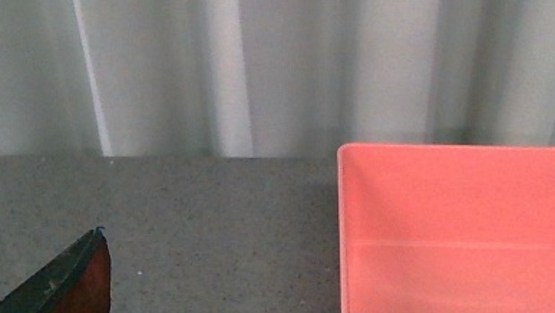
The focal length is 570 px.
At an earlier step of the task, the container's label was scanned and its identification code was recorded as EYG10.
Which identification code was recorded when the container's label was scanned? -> The recorded identification code was EYG10.
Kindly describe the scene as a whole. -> A dark grey speckled surface extends across the view, with a coral-coloured open container on the right, cut off by the frame. A dark object with a reddish-brown side enters from the lower left corner. Pale grey material with vertical folds hangs across the background.
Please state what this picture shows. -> The picture shows part of a coral-coloured plastic container on a dark grey speckled surface, with a pale draped backdrop behind it and a dark object at the lower left edge.
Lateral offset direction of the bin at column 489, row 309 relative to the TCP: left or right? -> right
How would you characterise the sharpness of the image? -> Somewhat soft and grainy.
